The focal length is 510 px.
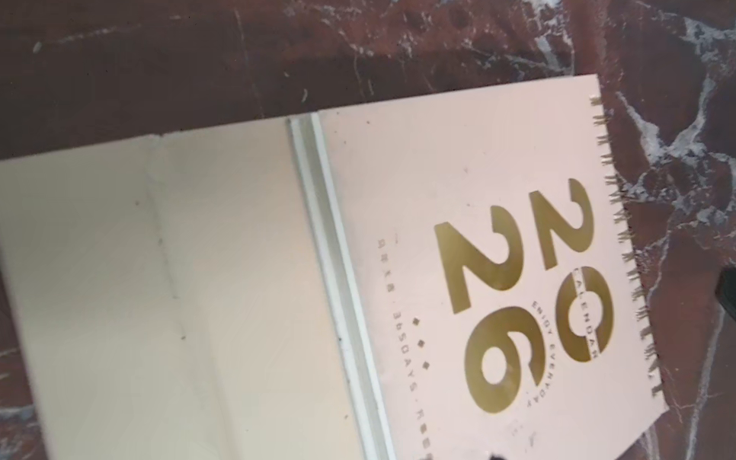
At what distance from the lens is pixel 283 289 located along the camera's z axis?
17.6 cm

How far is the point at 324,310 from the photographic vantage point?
0.181 metres

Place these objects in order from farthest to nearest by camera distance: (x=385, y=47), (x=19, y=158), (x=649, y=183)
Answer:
1. (x=649, y=183)
2. (x=385, y=47)
3. (x=19, y=158)

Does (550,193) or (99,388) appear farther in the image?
(550,193)

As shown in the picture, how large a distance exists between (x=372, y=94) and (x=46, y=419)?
5.08 inches

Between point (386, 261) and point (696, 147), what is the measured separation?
0.683ft

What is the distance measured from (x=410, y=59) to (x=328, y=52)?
33 mm

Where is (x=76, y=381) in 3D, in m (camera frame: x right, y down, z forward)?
(-0.073, 0.036, 0.152)

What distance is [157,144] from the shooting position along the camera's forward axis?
0.528ft

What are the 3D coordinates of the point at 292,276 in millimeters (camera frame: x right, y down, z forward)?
(-23, 14, 177)

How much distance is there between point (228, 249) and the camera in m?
0.169

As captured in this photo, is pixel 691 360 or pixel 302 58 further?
pixel 691 360

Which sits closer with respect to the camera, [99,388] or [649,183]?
[99,388]

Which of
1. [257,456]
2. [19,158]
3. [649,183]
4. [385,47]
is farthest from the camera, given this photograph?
[649,183]

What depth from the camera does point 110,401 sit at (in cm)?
15.5

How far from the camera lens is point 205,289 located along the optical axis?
6.51 inches

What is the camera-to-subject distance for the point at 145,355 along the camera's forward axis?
0.158 meters

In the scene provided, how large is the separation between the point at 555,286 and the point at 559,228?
22 millimetres

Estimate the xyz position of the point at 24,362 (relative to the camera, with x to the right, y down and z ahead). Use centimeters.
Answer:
(-8.4, 3.0, 14.9)

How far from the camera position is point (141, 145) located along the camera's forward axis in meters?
0.160

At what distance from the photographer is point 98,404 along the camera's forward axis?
0.154 meters

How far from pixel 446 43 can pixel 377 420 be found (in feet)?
0.444

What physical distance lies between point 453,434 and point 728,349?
19.2 cm
